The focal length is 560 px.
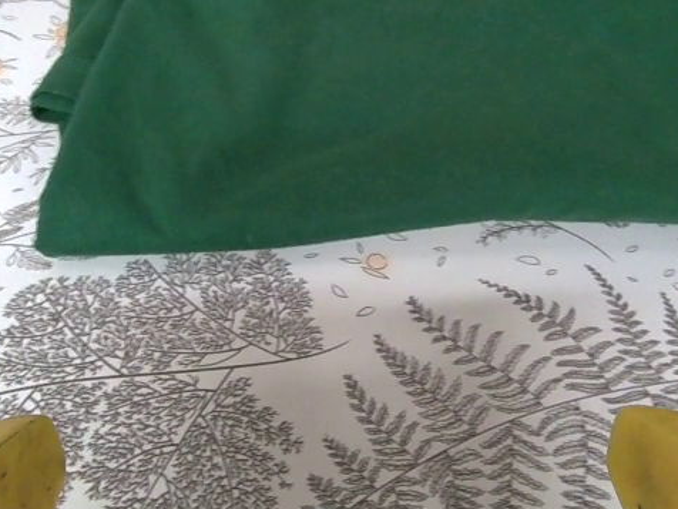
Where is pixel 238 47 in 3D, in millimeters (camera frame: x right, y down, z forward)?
(-45, -93, 245)

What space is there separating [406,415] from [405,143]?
103 mm

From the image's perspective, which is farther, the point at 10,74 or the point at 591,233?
the point at 10,74

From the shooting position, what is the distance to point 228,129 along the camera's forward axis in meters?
0.216

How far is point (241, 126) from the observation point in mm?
218

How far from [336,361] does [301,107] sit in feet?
0.346

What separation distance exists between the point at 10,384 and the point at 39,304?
0.029 metres

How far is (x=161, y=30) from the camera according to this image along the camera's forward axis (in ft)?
0.801

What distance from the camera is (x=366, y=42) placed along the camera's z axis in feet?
0.840

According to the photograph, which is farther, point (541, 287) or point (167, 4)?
point (167, 4)

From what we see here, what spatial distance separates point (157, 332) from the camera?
188 mm

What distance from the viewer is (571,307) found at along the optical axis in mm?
204

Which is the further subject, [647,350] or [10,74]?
[10,74]

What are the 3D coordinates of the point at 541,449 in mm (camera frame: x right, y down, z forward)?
(62, 60, 174)

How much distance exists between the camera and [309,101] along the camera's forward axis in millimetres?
230

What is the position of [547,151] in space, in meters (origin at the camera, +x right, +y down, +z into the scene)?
(0.083, -0.041, 0.219)

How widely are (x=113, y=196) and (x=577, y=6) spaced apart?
250 mm

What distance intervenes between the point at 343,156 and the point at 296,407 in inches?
3.71

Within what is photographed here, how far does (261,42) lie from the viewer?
24.8cm

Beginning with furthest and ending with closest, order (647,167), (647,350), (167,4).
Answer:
(167,4) > (647,167) > (647,350)

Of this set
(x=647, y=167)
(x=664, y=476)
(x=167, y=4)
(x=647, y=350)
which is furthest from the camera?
(x=167, y=4)

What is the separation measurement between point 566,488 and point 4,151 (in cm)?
24.5

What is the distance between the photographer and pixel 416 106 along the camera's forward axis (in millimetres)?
232
